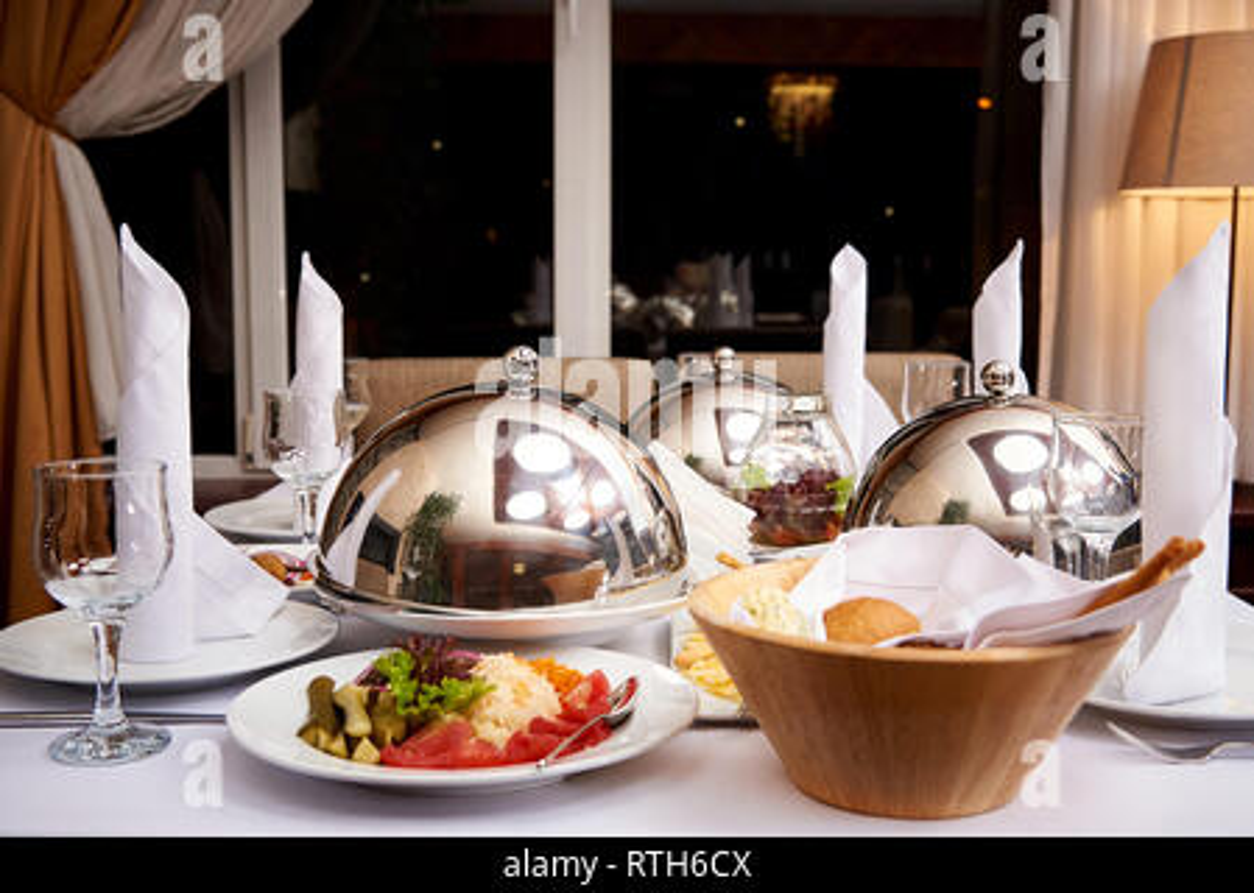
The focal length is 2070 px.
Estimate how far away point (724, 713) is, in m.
1.213
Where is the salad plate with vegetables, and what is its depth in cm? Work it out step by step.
Location: (462, 715)
Edge pixels: (227, 721), (691, 704)
Size in the image = sqrt((691 - 227)^2 + (721 - 704)^2) = 464 px
Real size ≈ 25.3 cm
Depth = focal length * real size / size in the image = 2070 * 25.3 / 464 = 112.9 cm
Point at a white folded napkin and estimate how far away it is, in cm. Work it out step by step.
Location: (1185, 475)
Edge pixels: (1179, 699), (1224, 224)
Size in the image = sqrt((1224 - 1179)^2 + (699 - 224)^2) = 477 px
Real size ≈ 28.0 cm
Depth = focal length * real size / size in the image = 2070 * 28.0 / 477 = 121.5 cm
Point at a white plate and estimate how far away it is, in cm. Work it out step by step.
Location: (289, 710)
Edge pixels: (233, 732), (691, 715)
Size in the image = sqrt((691 - 233)^2 + (732 - 715)^2) = 458 px
Real size ≈ 25.4 cm
Depth = focal length * real size / size in the image = 2070 * 25.4 / 458 = 114.8 cm
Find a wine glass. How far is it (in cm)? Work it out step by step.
Location: (104, 581)
Edge pixels: (99, 459), (110, 763)
Size in the image = sqrt((110 - 99)^2 + (763 - 459)^2) = 304 px
Real size ≈ 17.3 cm
Depth = focal length * real size / size in the image = 2070 * 17.3 / 304 = 117.8 cm
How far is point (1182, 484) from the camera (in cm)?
121.9
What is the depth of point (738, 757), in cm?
114.8
